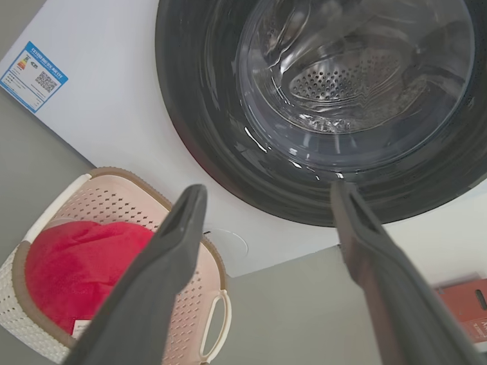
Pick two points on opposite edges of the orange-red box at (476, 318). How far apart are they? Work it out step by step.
Actual size ~ 30.3 cm
Edge pixels: (464, 281), (485, 342)
Size in the image = sqrt((485 - 464)**2 + (342 - 281)**2) = 65 px
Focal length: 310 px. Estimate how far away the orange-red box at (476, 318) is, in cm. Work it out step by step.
Distance from the camera = focal length * actual size / size in the image = 310 * 30.3 / 65 = 144.5 cm
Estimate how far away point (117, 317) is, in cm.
6.6
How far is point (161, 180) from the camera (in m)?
0.571
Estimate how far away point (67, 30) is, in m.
0.426
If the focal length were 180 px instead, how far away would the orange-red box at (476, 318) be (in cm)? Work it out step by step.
Distance from the camera = focal length * actual size / size in the image = 180 * 30.3 / 65 = 83.9 cm
